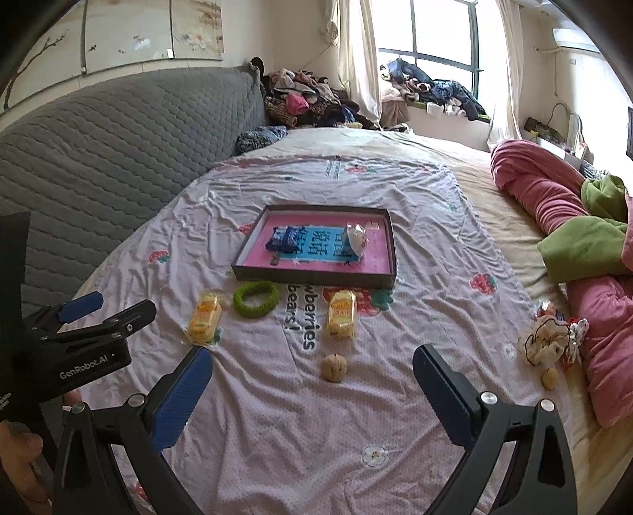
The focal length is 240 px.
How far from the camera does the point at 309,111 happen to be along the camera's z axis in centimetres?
157.6

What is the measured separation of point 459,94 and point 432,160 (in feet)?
6.741

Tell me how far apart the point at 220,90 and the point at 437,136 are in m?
2.350

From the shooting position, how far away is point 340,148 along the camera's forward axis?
108.5 centimetres

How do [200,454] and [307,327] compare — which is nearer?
[200,454]

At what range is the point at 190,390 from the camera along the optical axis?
0.282ft

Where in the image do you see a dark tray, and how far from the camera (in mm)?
[313, 276], 427 mm

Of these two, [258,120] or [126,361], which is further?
[258,120]

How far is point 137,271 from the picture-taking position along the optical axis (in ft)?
1.548

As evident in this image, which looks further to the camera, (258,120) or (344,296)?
(258,120)

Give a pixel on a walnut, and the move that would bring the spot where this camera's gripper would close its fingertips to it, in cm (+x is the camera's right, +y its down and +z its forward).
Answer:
(334, 367), offset (2.4, 7.5, 15.7)

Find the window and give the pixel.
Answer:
(443, 34)

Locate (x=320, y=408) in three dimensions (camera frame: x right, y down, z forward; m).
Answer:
(0.007, 0.158, 0.264)

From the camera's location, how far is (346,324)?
0.330 metres

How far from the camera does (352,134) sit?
1334 mm

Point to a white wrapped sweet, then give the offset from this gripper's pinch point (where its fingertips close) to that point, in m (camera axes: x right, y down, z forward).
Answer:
(356,237), offset (0.079, -0.113, 0.323)

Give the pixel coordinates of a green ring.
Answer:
(256, 298)

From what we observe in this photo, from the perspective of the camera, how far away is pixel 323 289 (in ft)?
1.409

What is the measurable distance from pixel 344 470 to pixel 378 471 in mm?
39

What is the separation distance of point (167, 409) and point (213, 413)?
248mm

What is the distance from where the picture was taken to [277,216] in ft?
1.959

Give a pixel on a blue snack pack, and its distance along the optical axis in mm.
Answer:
(286, 237), 500 mm

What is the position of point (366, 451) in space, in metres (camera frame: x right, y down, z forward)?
(0.060, 0.200, 0.222)
